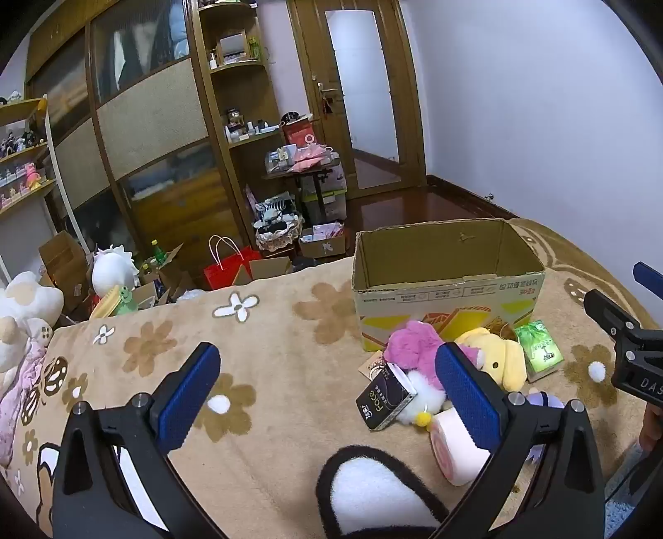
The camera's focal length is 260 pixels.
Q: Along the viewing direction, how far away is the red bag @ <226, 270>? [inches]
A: I'd estimate 35.5 in.
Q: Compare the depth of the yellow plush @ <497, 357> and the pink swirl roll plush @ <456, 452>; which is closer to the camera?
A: The pink swirl roll plush, by the look of it.
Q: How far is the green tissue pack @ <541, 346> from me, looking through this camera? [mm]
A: I'd estimate 222 mm.
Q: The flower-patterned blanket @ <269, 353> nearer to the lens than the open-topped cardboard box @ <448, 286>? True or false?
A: false
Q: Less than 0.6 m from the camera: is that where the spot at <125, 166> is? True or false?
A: false
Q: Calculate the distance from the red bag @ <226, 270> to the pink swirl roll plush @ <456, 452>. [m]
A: Somewhere around 0.904 m.
